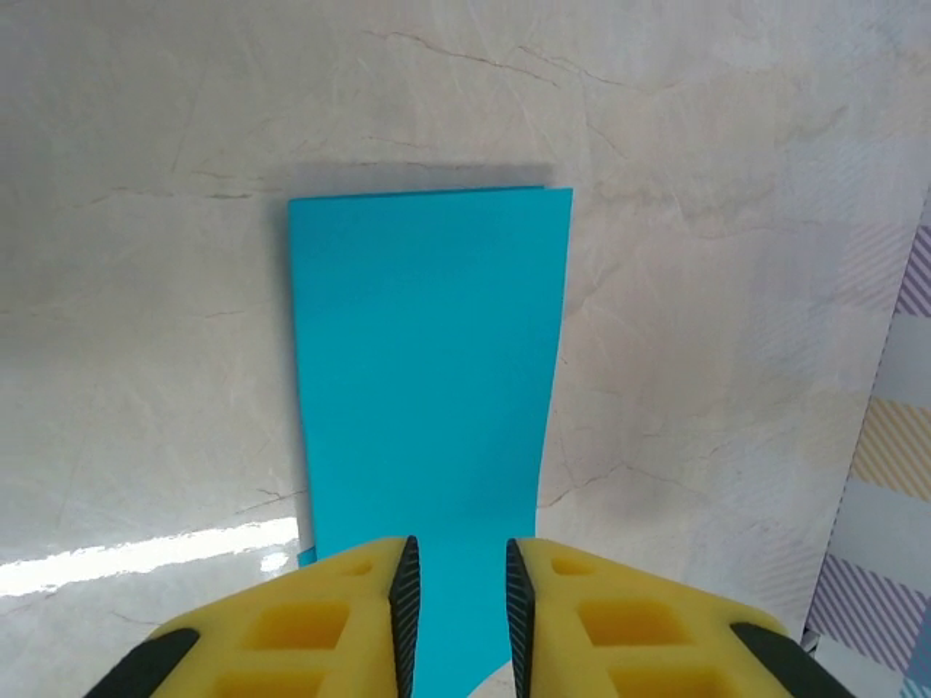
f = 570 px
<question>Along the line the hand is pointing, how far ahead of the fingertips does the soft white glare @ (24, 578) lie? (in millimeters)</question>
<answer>19</answer>
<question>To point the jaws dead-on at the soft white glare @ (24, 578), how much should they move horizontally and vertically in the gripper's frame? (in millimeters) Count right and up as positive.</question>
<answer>[-93, -24]</answer>
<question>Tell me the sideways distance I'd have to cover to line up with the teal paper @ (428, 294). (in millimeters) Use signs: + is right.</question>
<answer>-9</answer>
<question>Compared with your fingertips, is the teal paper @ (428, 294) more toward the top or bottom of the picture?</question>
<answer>top</answer>
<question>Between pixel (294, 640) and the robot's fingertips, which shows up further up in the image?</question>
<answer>the robot's fingertips</answer>
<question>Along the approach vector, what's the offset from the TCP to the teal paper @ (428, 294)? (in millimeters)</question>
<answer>90</answer>
